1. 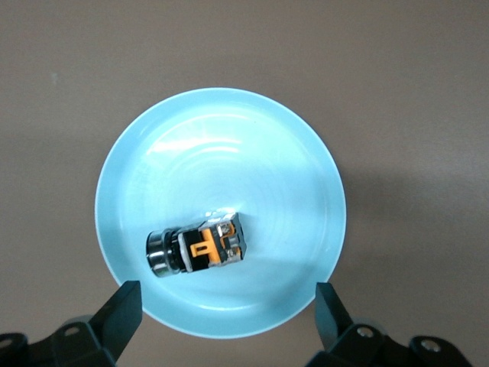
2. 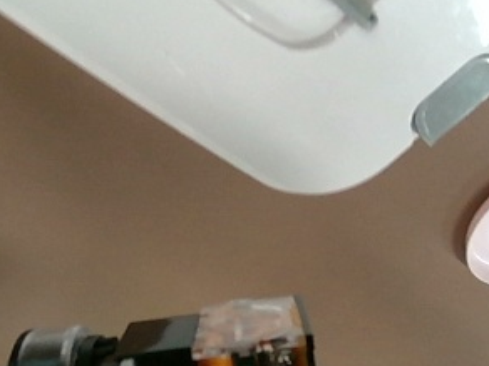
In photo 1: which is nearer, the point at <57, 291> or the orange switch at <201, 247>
The orange switch at <201, 247>.

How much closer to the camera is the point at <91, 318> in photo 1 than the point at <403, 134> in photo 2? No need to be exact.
29 centimeters.

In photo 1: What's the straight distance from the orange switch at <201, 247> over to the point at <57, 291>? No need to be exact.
About 14 centimeters.

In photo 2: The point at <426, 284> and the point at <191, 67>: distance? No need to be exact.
About 53 centimeters.

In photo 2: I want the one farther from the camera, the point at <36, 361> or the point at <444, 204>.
The point at <444, 204>.

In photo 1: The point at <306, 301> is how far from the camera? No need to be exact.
About 22 centimeters.

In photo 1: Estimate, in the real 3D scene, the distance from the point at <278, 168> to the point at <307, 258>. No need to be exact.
About 7 centimeters.

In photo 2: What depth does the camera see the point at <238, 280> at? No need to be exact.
About 69 centimeters.

